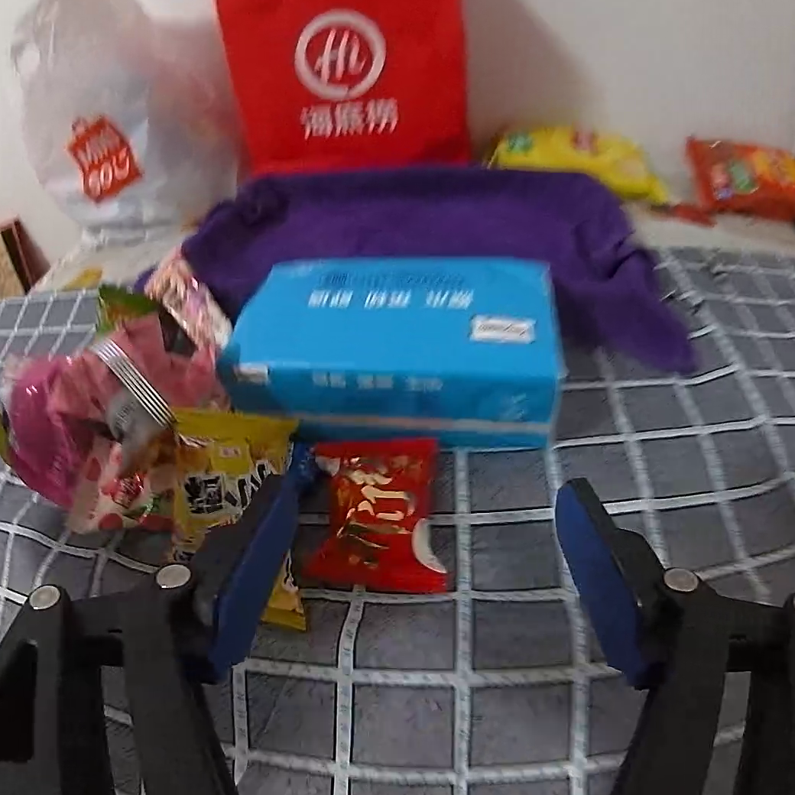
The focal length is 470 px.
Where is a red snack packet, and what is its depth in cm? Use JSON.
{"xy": [379, 548], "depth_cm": 17.2}
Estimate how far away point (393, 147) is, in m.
0.416
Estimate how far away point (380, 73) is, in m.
0.368
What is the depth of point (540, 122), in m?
0.485
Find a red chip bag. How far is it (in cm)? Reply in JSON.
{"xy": [744, 179], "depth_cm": 40.4}
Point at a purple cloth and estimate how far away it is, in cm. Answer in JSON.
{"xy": [562, 220], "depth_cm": 37.4}
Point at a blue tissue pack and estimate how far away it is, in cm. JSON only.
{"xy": [387, 348], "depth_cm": 19.9}
